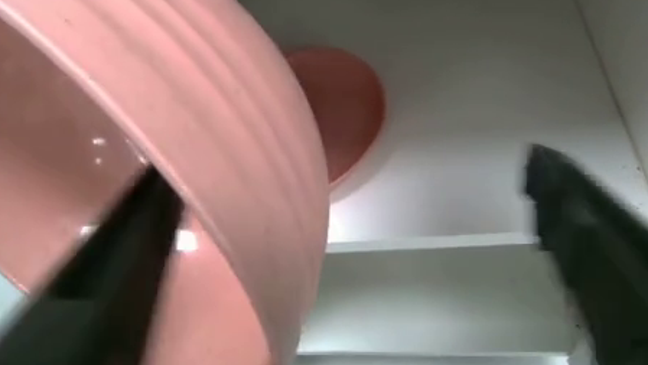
depth to the surface at (364, 348) - 22 inches
farther from viewpoint the surface at (217, 364) vs the surface at (132, 65) - the surface at (217, 364)
Euclidean distance the surface at (364, 348) to the surface at (132, 65) - 21 inches
real distance the surface at (497, 303) to the surface at (534, 38) - 12 inches
the surface at (614, 308) to the surface at (488, 217) dist - 9 inches
farther from viewpoint the surface at (488, 217) vs the surface at (614, 308) - the surface at (488, 217)
